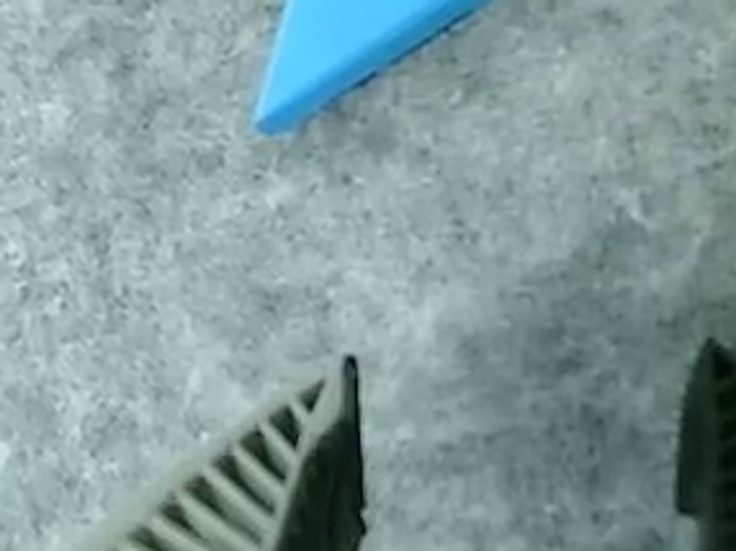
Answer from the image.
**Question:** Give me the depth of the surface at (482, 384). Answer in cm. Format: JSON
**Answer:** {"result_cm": 14.5}

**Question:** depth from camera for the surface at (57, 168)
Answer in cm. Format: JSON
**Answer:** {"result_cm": 16.8}

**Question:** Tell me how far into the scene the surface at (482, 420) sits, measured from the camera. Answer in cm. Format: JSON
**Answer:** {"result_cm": 14.5}

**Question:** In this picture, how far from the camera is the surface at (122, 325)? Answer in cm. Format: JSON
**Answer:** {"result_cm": 16.2}

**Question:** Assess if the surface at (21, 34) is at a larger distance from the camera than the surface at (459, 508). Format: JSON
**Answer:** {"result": true}

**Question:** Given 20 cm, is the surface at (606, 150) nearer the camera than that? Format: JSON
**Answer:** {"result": true}

